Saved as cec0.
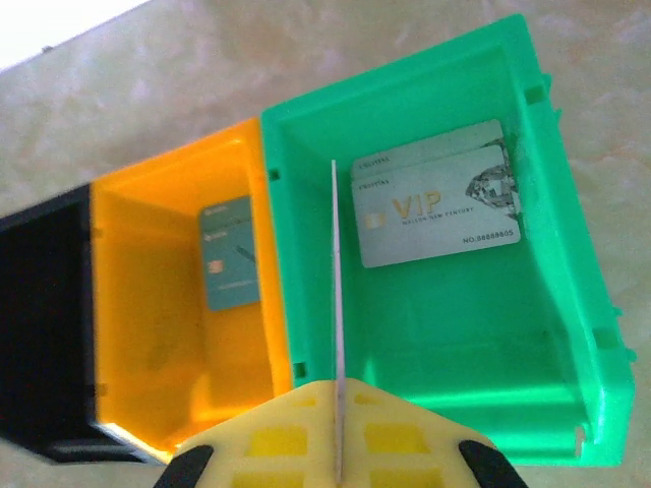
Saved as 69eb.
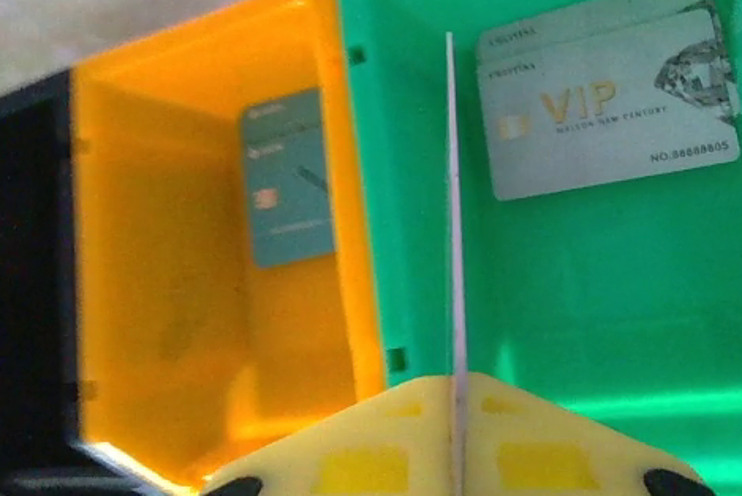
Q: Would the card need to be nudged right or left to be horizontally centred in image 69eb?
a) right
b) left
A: b
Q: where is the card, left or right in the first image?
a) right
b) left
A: a
